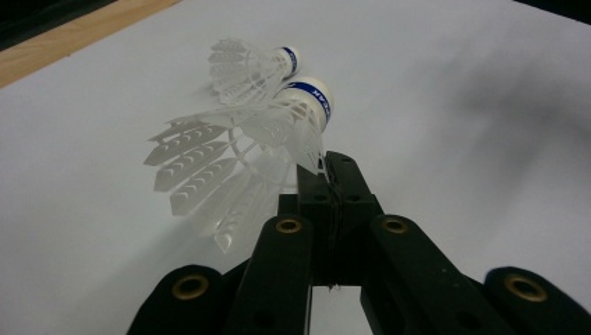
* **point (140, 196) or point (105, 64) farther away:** point (105, 64)
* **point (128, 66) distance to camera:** 11.4 inches
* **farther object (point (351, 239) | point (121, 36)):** point (121, 36)
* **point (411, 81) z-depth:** 11.3 inches
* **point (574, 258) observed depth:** 7.6 inches
